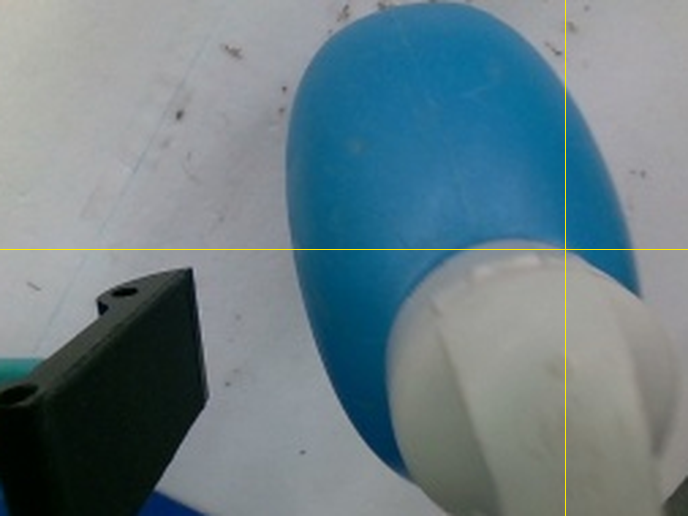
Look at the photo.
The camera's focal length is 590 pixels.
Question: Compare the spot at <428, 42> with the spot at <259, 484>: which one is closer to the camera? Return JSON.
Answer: {"answer": "spot at <428, 42>"}

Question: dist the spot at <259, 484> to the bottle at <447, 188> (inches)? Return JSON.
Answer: {"answer_in": 9.5}

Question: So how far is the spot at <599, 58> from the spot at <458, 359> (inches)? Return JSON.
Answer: {"answer_in": 8.7}

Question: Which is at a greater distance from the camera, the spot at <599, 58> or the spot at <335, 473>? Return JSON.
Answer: {"answer": "spot at <335, 473>"}

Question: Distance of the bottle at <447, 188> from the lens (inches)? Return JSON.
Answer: {"answer_in": 3.0}

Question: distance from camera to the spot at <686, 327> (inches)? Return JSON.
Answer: {"answer_in": 10.3}

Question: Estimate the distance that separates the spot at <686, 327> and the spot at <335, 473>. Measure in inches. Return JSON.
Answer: {"answer_in": 7.1}

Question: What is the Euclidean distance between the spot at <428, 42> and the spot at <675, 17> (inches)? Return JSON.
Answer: {"answer_in": 8.0}

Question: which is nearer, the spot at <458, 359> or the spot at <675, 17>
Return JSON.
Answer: {"answer": "spot at <458, 359>"}

